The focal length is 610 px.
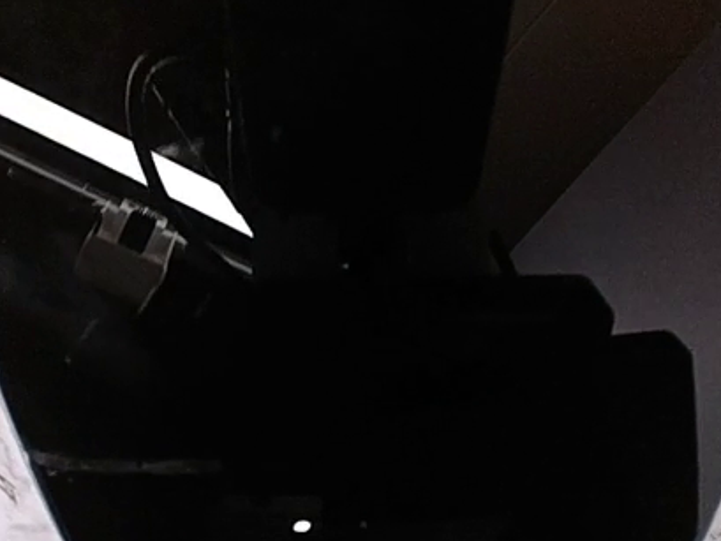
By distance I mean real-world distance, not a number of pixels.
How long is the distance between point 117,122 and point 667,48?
7.1cm

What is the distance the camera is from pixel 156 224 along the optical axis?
71 millimetres

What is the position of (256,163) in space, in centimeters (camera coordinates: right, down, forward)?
(-1.2, -1.2, 6.9)

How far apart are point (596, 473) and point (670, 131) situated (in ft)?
0.145

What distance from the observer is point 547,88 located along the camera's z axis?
6.9 cm

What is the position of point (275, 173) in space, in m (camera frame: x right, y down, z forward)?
(-0.010, -0.011, 0.069)

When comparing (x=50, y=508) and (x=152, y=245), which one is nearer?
(x=152, y=245)

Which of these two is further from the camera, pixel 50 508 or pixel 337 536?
pixel 50 508

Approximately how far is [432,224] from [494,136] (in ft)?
0.043

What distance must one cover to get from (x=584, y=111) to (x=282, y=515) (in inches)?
2.36

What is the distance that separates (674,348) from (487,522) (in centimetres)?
3.5

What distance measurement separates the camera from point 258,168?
0.069 metres

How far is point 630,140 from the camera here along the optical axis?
7.0 centimetres

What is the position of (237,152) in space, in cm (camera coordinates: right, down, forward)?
(-1.4, -1.4, 6.9)

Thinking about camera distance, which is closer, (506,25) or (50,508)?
(506,25)

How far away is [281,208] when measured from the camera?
0.226 ft

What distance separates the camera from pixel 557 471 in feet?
0.215

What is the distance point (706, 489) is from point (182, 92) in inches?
3.83

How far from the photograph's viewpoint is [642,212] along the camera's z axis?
7.2 centimetres

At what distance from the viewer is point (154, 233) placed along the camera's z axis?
0.232 ft

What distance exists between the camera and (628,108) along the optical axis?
0.229 feet
